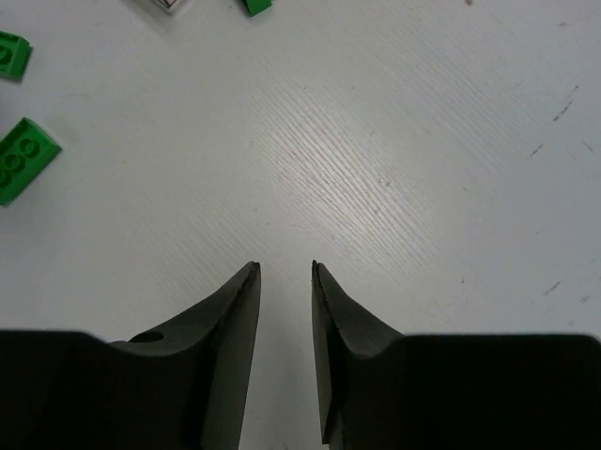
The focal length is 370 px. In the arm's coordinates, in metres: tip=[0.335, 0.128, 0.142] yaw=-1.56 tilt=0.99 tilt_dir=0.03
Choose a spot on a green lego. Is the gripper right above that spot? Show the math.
Green lego: at (28, 149)
Spot straight below the gripper: (295, 269)
Offset right in the image ≈ -0.209 m
Offset up in the image ≈ 0.091 m
Image right, in the arm's axes = (cos(yaw), sin(yaw)) = (cos(-1.56), sin(-1.56)) = (0.011, -1.000)
Image up, in the arm's axes = (-sin(yaw), cos(yaw)) = (1.000, 0.011)
Move = offset right * image right + offset up * image up = -0.209 * (0.011, -1.000) + 0.091 * (1.000, 0.011) = (0.089, 0.210) m
Target = tip + move = (0.335, 0.128) + (0.089, 0.210) = (0.424, 0.338) m
Length of the move = sqrt(0.089^2 + 0.210^2) = 0.228 m
Lined up (within 0.02 m)? 0.228 >= 0.02, so no
